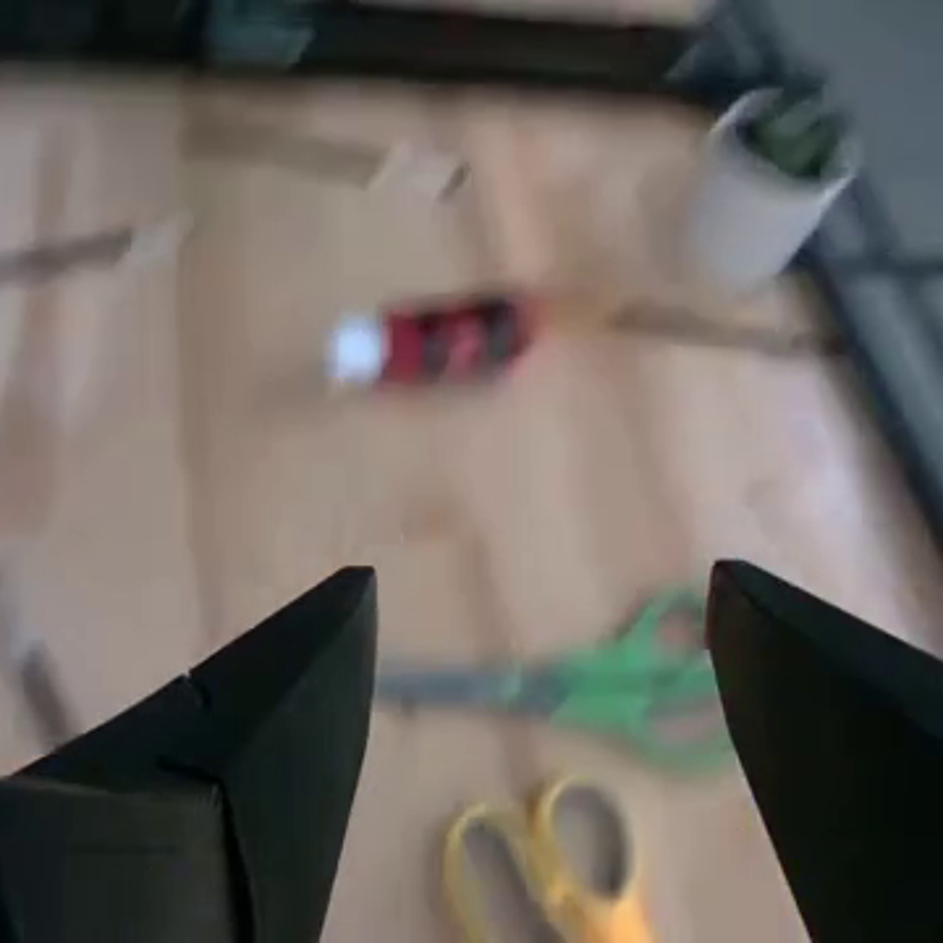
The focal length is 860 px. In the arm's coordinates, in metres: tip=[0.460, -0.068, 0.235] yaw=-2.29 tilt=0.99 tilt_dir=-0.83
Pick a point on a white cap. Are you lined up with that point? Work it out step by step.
White cap: at (360, 352)
Where the gripper would land if lowered straight down: (396, 902)
Error right in the picture: about -0.033 m
Error up in the picture: about 0.217 m
Picture right, in the arm's axes = (cos(yaw), sin(yaw)) = (cos(-2.29), sin(-2.29)) = (-0.659, -0.752)
Picture up, in the arm's axes = (-sin(yaw), cos(yaw)) = (0.752, -0.659)
Move = error right * picture right + error up * picture up = -0.033 * (-0.659, -0.752) + 0.217 * (0.752, -0.659) = (0.185, -0.118) m
New position = tip + move = (0.460, -0.068) + (0.185, -0.118) = (0.645, -0.186) m
Length of the move = sqrt(0.185^2 + (-0.118)^2) = 0.219 m
Lined up (within 0.02 m)? 0.219 >= 0.02, so no
